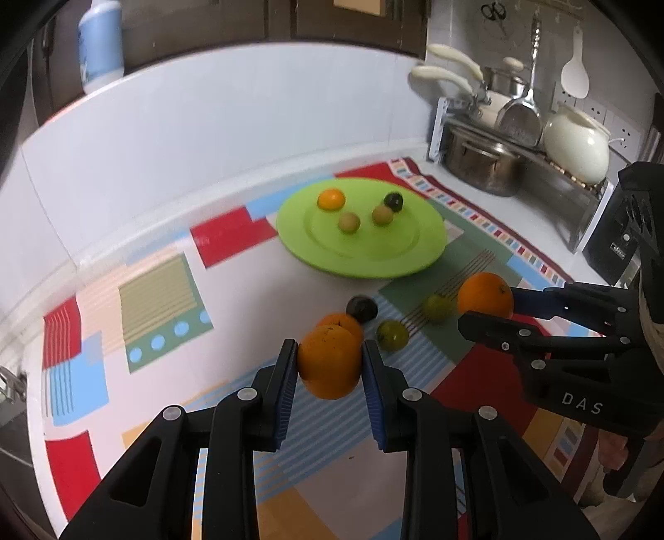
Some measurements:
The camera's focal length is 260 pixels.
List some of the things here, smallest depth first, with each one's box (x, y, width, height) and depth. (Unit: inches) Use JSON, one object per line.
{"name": "green round fruit", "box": [376, 320, 33, 32], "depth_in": 7.8}
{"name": "black round fruit", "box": [346, 295, 32, 29], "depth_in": 8.6}
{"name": "green round fruit", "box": [422, 294, 32, 29], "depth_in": 8.6}
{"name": "green round fruit", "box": [338, 212, 23, 22], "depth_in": 11.9}
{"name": "green plate", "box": [276, 178, 171, 100], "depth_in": 12.2}
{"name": "green round fruit", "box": [372, 204, 21, 22], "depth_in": 12.3}
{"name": "black round fruit", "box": [383, 192, 20, 21], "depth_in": 13.2}
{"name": "stainless steel pot", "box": [444, 126, 80, 71], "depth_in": 15.6}

